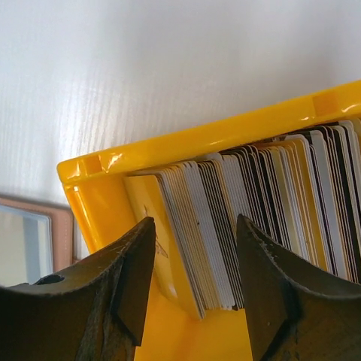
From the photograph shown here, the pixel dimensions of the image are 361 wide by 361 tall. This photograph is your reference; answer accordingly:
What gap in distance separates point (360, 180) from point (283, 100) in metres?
0.063

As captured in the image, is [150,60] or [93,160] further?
[150,60]

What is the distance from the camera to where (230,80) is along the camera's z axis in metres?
0.172

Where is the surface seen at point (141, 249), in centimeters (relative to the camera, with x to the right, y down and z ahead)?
(-1.4, 2.5, 10.9)

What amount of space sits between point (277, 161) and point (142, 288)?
85 mm

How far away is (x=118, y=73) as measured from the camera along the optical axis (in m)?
0.189

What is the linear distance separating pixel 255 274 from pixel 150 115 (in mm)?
126

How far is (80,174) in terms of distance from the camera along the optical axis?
0.131 metres

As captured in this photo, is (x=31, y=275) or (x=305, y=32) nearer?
(x=305, y=32)

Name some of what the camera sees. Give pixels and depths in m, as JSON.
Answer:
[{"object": "yellow tray", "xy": [264, 128], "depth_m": 0.106}, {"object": "credit cards", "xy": [264, 195], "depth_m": 0.147}]

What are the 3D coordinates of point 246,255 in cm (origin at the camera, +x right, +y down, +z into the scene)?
(2.6, 3.0, 11.6)

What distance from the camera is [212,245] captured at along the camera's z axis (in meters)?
0.159

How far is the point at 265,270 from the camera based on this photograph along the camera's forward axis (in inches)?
3.32

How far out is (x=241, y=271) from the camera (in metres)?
0.129

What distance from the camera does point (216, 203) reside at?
15.4 cm

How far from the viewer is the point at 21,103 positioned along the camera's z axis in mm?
212

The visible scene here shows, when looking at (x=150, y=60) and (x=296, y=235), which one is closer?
(x=296, y=235)

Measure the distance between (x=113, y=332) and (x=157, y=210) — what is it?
3.83 inches
